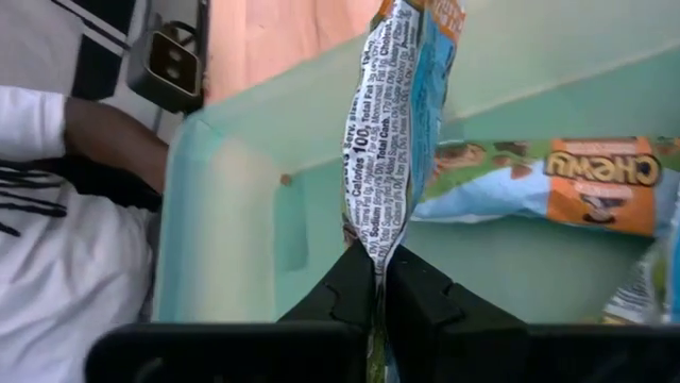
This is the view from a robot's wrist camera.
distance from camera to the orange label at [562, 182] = 12.3 cm
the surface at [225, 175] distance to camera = 18.4 cm
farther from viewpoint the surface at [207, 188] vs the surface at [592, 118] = The surface at [207, 188]
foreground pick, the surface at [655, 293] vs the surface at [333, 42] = The surface at [655, 293]
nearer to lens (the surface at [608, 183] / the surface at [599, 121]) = The surface at [608, 183]
